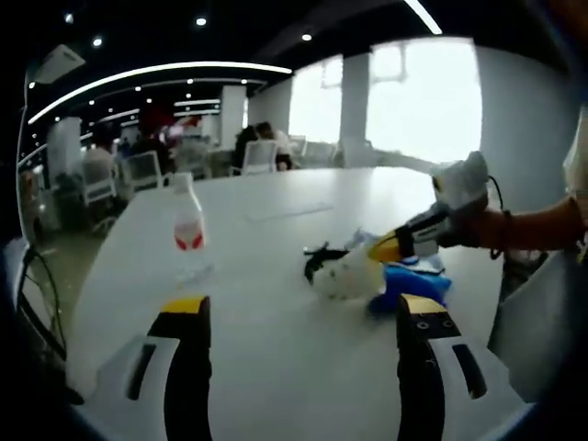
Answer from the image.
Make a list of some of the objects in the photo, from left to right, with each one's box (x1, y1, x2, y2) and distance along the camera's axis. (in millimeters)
1. white office chair: [125, 152, 164, 193], 1628 mm
2. clear plastic bottle: [174, 173, 212, 287], 254 mm
3. white office chair: [174, 142, 211, 178], 2484 mm
4. white office chair: [232, 140, 277, 175], 2196 mm
5. white office chair: [289, 135, 307, 158], 2940 mm
6. white office chair: [302, 141, 337, 169], 2752 mm
7. white plush toy: [312, 240, 385, 300], 245 mm
8. white office chair: [340, 137, 377, 168], 1605 mm
9. blue plastic bag: [368, 266, 452, 315], 264 mm

